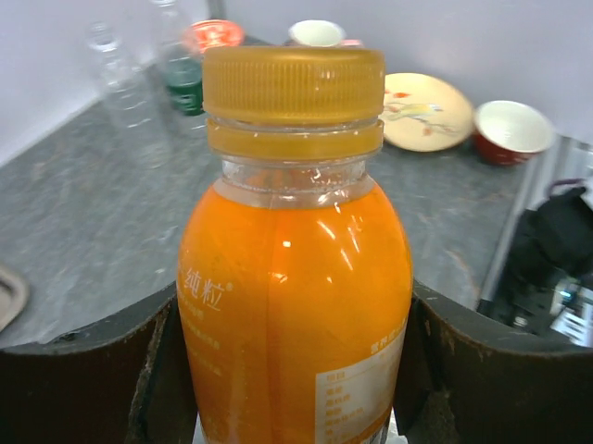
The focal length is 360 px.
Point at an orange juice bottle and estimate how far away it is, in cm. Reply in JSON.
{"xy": [295, 273], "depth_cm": 7.1}
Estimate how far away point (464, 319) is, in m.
0.08
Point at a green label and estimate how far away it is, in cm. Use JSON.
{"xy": [186, 97], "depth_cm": 52.8}
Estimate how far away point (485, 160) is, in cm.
59.9
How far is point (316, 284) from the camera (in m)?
0.07
